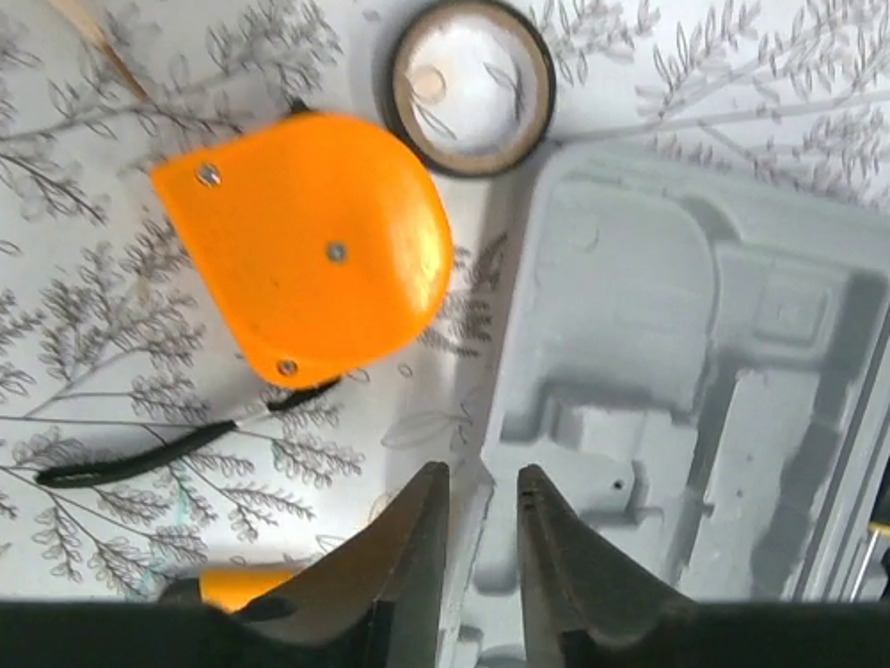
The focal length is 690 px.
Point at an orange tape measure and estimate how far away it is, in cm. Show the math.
Location: (306, 249)
Edges: (266, 127), (376, 359)
Size in pixels = sqrt((376 - 266)^2 + (359 - 127)^2) = 257 px
Physical size: about 5.7 cm
Depth = focal length * physical size / size in pixels = 690 * 5.7 / 257 = 15.3 cm
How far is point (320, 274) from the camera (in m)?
0.16
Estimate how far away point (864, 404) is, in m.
0.21
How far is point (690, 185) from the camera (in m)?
0.20
